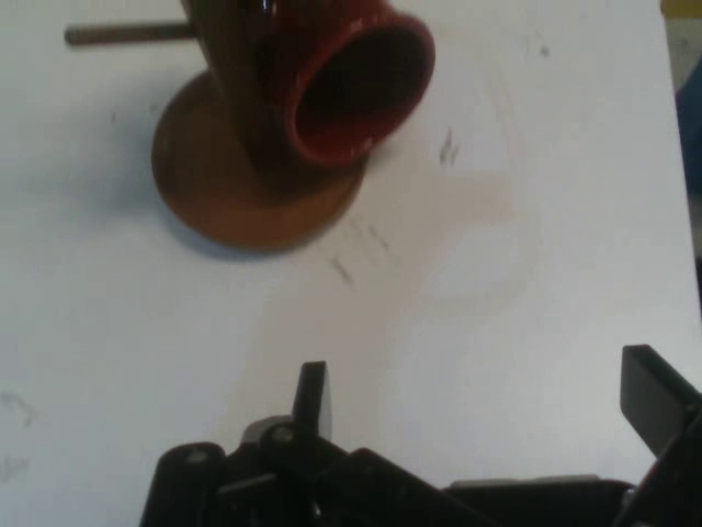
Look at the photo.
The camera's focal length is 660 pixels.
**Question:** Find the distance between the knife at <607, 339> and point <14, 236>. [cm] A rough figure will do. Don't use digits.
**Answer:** Not in this picture.

